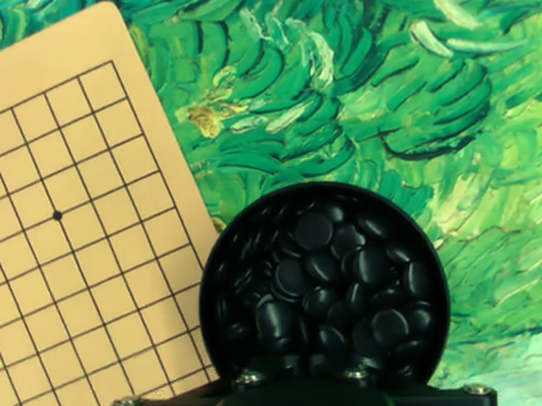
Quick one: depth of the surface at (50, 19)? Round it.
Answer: 37 centimetres
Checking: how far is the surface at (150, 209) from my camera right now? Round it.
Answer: 36 centimetres
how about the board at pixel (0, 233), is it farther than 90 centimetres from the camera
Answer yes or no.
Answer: No
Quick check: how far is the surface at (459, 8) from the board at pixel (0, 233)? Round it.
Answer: 30 centimetres
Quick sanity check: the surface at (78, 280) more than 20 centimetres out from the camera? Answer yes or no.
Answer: Yes
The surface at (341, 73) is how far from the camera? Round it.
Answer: 35 centimetres
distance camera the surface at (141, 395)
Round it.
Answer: 36 centimetres
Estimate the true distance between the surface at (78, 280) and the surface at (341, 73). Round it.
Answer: 20 centimetres
